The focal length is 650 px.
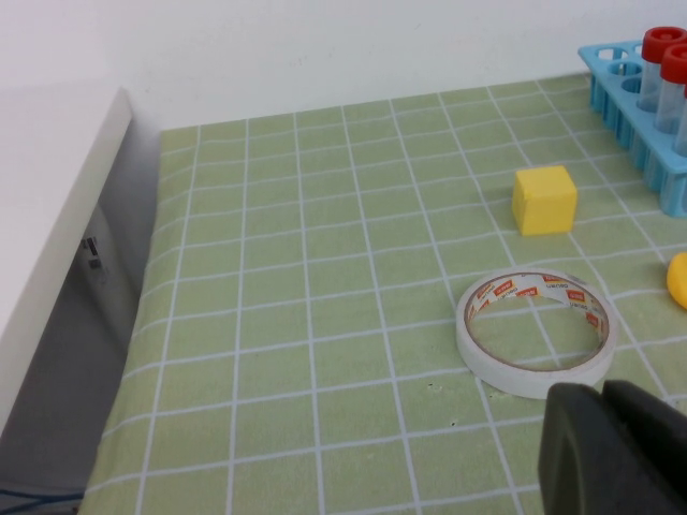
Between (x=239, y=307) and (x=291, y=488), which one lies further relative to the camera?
(x=239, y=307)

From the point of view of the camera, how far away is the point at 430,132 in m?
0.68

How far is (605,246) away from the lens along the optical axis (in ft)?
1.67

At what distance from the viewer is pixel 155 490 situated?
38.2cm

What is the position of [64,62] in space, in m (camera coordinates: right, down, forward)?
(-0.295, -0.213, 0.692)

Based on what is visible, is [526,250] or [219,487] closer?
[219,487]

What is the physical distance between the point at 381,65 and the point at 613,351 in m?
0.43

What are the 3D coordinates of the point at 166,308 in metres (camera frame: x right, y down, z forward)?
(-0.139, 0.034, 0.508)

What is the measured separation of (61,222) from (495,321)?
0.34 meters

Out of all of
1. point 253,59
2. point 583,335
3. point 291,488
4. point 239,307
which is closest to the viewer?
point 291,488

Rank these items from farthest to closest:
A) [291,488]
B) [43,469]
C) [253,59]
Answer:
[43,469] → [253,59] → [291,488]

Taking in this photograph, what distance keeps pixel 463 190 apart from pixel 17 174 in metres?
0.39

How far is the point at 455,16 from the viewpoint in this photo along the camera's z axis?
68.3 cm

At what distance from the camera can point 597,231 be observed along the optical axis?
523 mm

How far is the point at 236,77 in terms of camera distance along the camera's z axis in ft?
2.34

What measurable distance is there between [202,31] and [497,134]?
1.052ft

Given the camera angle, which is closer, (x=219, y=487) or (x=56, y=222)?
(x=219, y=487)

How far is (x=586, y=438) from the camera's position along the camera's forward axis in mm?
91

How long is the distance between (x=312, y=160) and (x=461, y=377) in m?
0.31

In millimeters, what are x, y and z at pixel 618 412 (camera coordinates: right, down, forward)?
(41, 22, 100)

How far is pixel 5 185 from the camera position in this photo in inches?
22.14

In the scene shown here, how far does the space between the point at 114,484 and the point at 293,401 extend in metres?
0.12

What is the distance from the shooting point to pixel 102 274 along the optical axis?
78.4 cm
